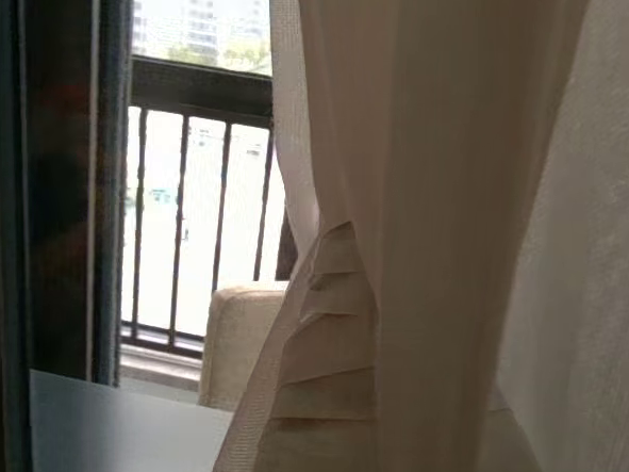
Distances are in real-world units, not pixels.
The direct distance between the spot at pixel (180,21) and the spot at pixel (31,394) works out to 1.80 m.
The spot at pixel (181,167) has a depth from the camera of 2.08 m.
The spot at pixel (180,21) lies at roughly 1.99 m from the camera.
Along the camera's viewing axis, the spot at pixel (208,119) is 2.02 m out.
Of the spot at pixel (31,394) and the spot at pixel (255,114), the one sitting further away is the spot at pixel (255,114).
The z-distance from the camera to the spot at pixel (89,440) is 0.34 m.
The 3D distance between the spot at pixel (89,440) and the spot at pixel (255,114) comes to 1.71 m.
